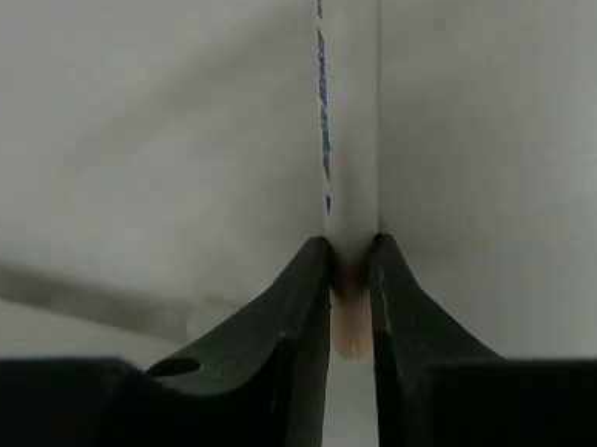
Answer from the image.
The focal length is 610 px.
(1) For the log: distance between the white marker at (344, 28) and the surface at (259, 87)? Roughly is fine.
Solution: Approximately 3cm.
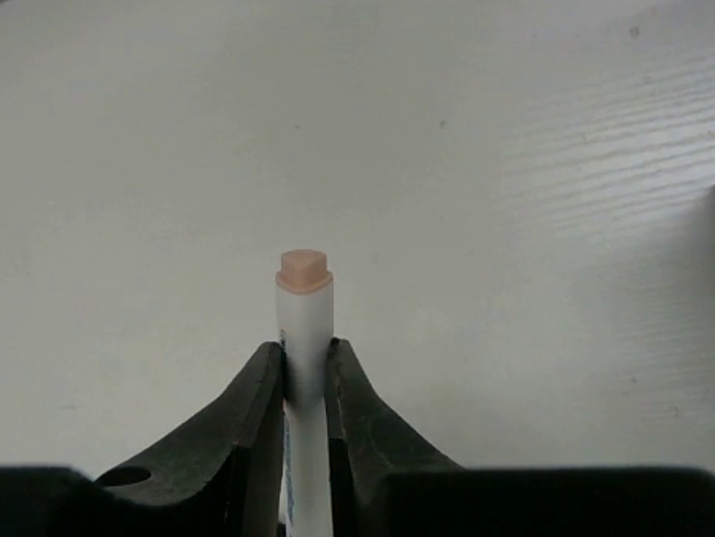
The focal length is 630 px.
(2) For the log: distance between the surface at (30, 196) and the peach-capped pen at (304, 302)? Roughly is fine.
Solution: Approximately 32cm.
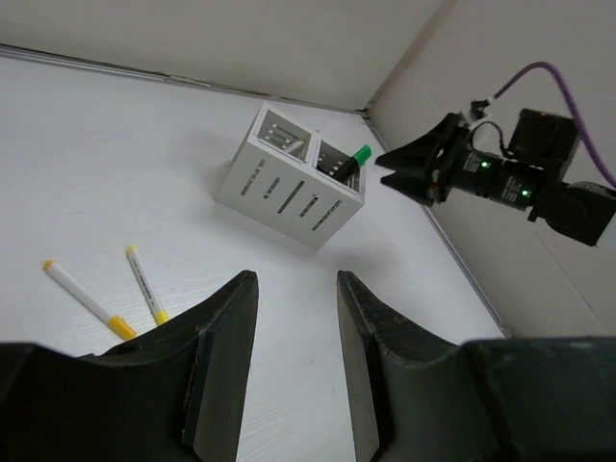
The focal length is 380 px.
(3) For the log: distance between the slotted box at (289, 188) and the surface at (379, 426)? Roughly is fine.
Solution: Approximately 48cm.
